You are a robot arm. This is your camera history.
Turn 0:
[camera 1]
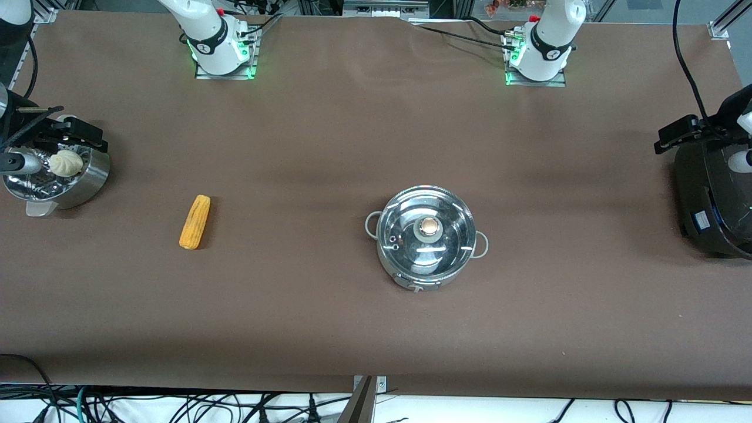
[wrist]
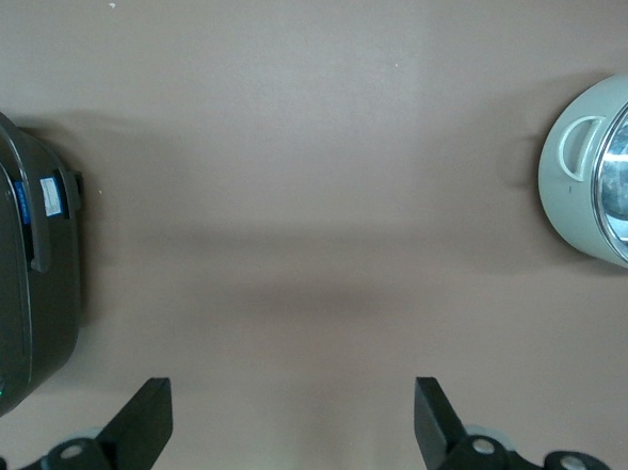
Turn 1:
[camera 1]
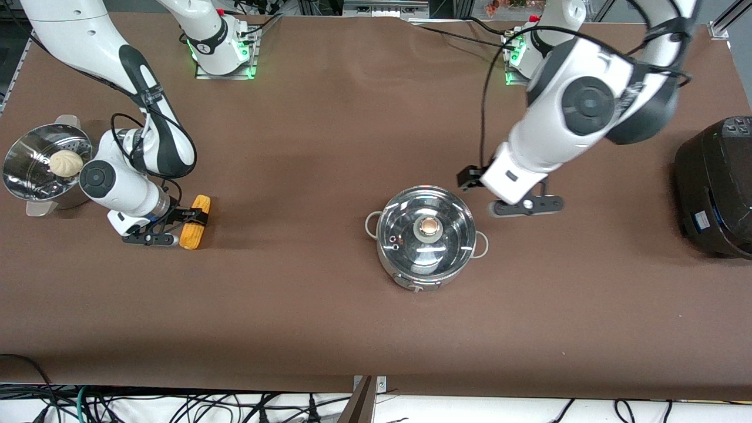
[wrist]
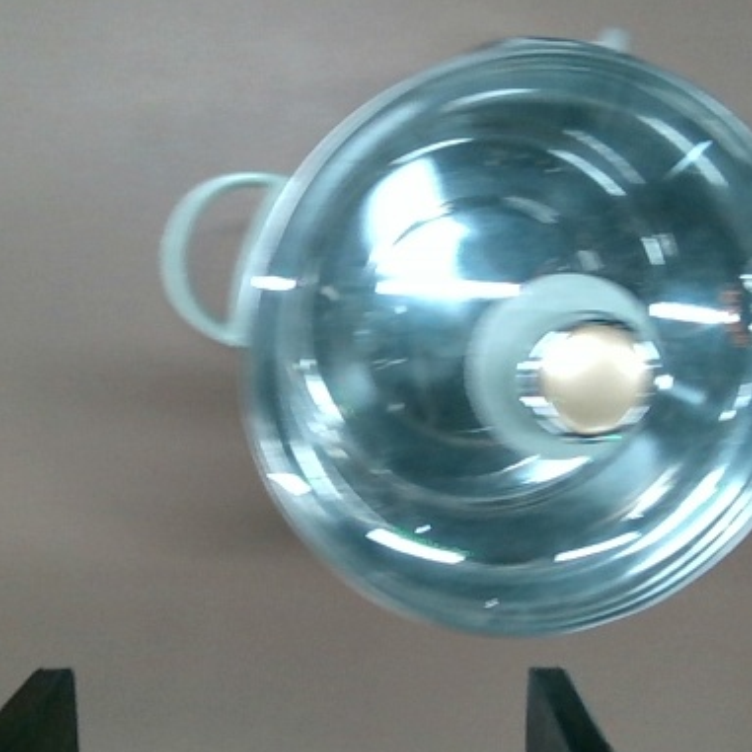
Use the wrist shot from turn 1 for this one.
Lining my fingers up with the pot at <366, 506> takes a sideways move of 17 mm to the right.
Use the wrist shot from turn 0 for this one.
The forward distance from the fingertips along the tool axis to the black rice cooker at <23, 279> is 291 mm.
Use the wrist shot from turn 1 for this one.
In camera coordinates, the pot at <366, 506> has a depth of 354 mm.
